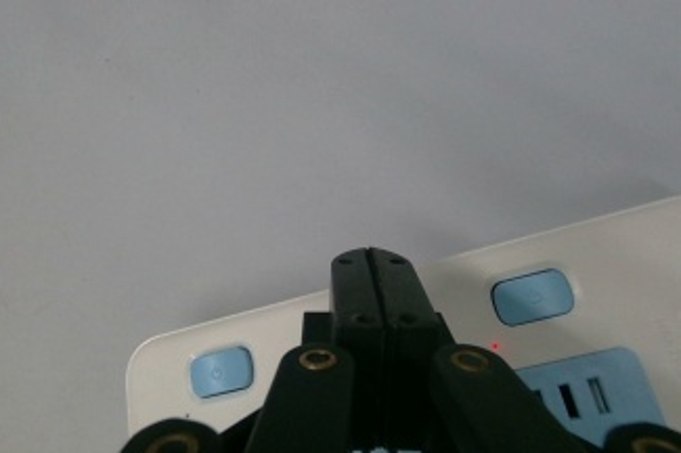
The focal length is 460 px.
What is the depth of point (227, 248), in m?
0.17
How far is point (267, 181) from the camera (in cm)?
16.9
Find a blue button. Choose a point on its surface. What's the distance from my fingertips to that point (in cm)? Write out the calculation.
Where the fingertips would meet: at (355, 286), depth: about 11.2 cm
Blue button: at (535, 296), depth: about 10.7 cm
Forward = object depth - fingertip depth = 10.7 - 11.2 = -0.5 cm
Right of the fingertips: about 4.2 cm
Down from the fingertips: about 0.2 cm
Straight-line distance = sqrt(forward^2 + right^2 + down^2) = sqrt((-0.5)^2 + 4.2^2 + 0.2^2) = 4.2 cm
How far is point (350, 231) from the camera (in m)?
0.15
